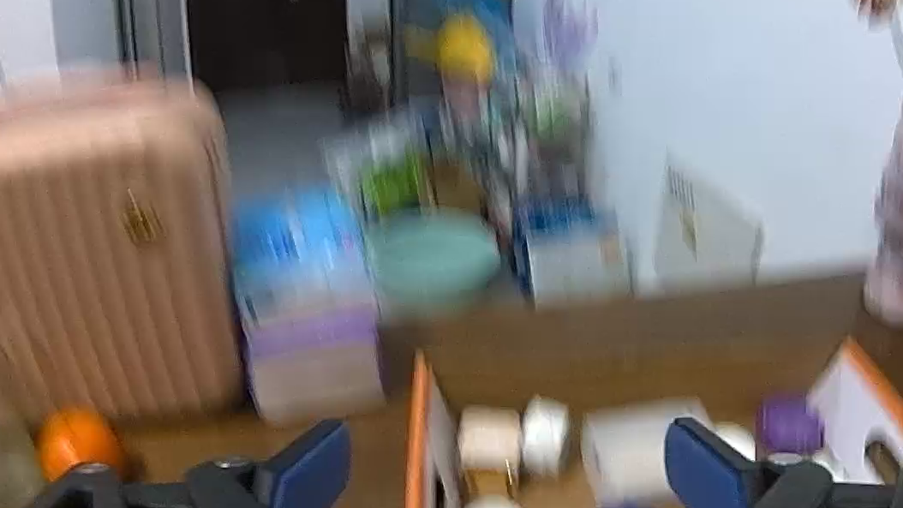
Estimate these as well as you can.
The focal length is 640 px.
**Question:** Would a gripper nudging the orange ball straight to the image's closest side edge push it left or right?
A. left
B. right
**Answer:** A

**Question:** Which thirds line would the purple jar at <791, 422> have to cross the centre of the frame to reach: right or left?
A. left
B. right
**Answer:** A

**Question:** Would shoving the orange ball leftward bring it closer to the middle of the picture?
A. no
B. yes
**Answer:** A

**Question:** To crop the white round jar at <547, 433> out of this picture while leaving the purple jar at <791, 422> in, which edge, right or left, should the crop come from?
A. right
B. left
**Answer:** B

